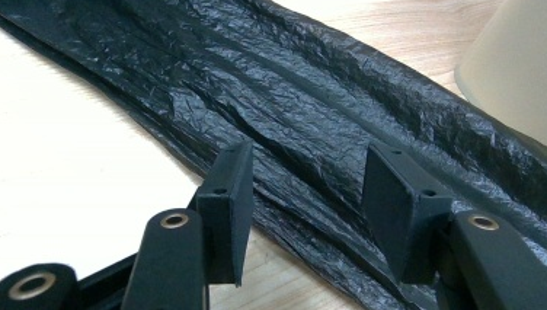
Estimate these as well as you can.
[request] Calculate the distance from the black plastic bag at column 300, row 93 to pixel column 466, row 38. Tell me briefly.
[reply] Approximately 14.7cm.
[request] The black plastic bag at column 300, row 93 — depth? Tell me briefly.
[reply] Roughly 16.7cm from the viewpoint.
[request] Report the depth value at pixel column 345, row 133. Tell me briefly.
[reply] Around 15.6cm.
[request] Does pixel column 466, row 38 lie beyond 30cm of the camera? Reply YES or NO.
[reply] NO
